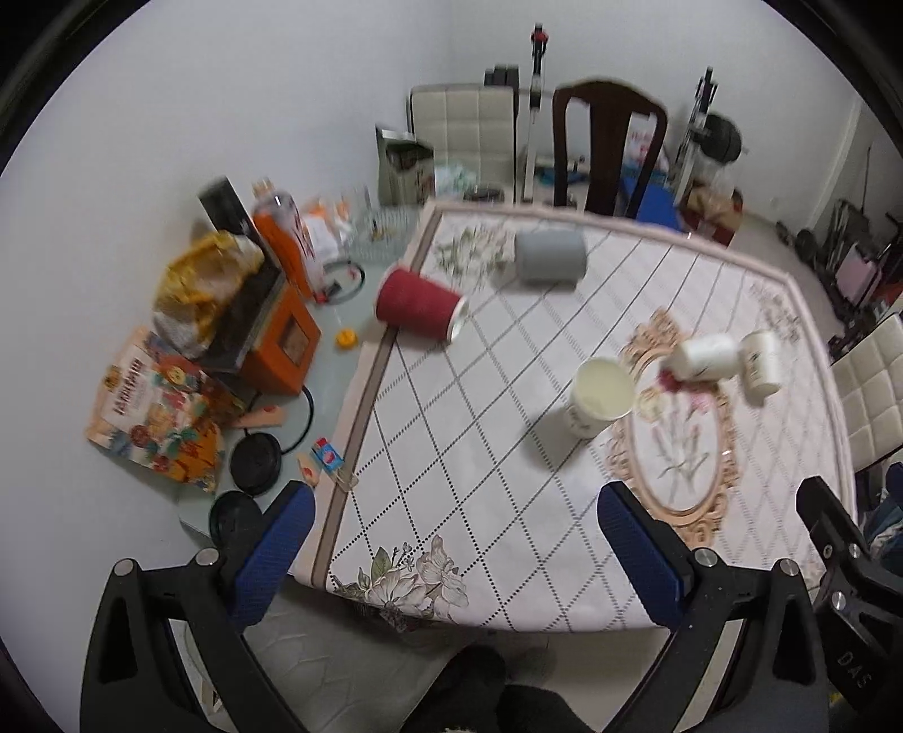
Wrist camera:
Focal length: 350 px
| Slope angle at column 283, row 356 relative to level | 90° |
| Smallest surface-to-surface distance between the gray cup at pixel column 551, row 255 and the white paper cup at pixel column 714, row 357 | 17.7 cm |
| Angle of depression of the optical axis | 58° |
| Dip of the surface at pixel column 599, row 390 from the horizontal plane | 5° |
